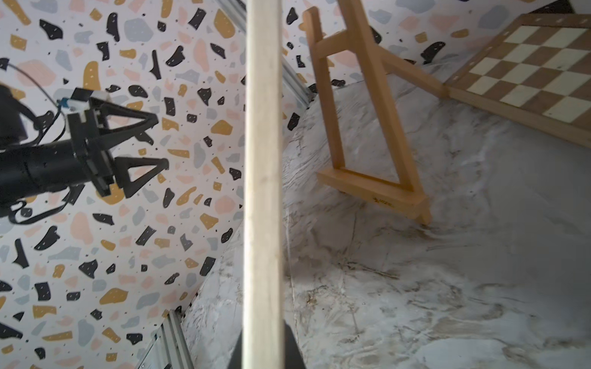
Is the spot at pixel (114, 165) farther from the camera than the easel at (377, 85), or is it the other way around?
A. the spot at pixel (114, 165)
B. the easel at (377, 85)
A
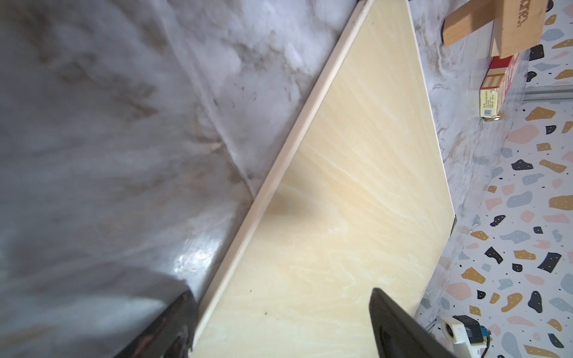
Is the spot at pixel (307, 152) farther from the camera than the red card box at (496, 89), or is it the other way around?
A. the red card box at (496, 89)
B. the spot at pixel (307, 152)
A
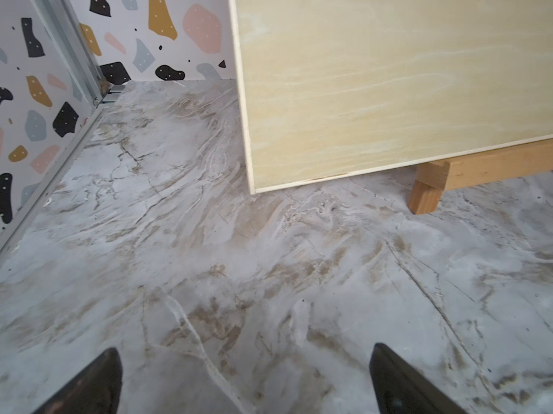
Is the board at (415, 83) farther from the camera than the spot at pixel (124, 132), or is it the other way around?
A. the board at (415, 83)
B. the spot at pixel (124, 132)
B
